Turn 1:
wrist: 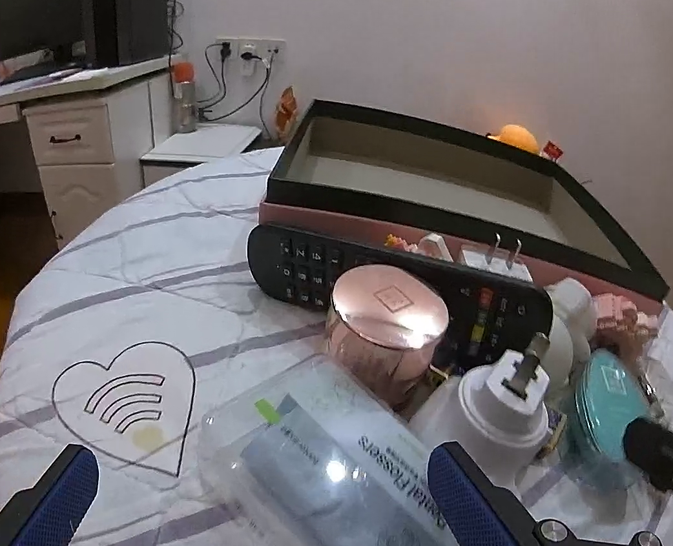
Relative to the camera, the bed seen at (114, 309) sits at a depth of 17.9 cm.
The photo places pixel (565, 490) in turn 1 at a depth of 14.0 cm.
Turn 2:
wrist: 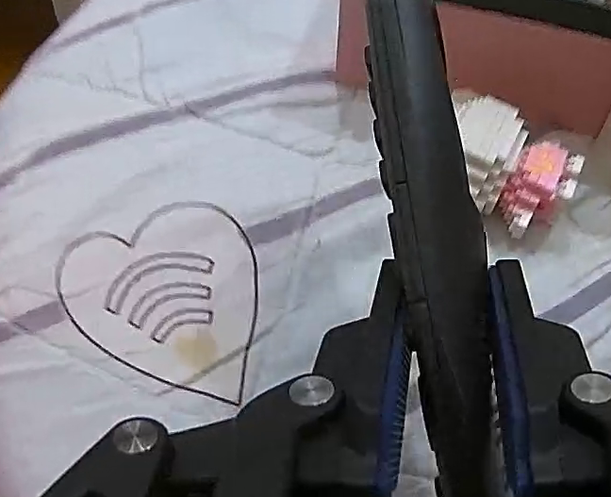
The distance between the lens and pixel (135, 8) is 24.4 cm.
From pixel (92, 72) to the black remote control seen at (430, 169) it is 17.2 cm.
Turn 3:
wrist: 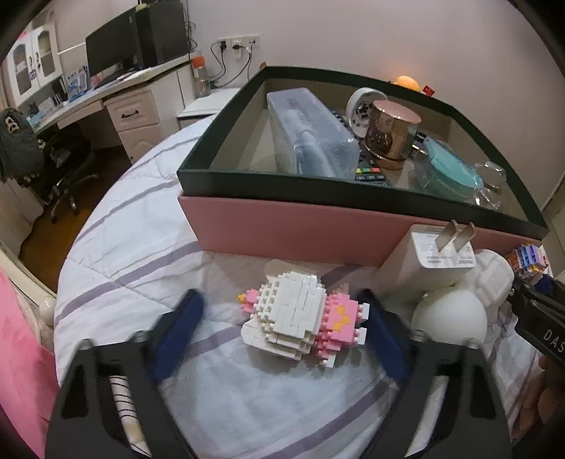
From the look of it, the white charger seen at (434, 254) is 7.6 cm from the camera.
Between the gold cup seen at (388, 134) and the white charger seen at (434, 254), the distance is 12.0 cm.
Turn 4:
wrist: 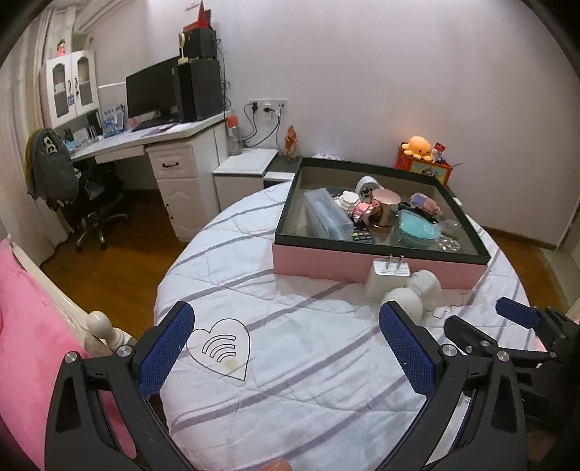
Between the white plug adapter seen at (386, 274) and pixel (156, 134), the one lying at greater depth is pixel (156, 134).
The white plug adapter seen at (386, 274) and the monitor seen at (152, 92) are 168.1 cm apart.
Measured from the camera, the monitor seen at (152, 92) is 108.1 cm away.
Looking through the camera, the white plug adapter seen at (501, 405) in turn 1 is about 11.5 cm away.
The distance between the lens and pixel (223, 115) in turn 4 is 118.4 cm.
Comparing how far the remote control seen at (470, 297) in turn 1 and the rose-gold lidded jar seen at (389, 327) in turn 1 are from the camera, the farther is the remote control.
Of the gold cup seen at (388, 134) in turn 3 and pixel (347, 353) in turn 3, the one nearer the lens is pixel (347, 353) in turn 3.
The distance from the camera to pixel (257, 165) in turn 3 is 16.8 cm.
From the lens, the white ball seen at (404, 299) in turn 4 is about 18.6 cm away.
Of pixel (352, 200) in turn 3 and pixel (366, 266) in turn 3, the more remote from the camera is pixel (366, 266) in turn 3.
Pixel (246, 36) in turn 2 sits 23.4 cm from the camera.
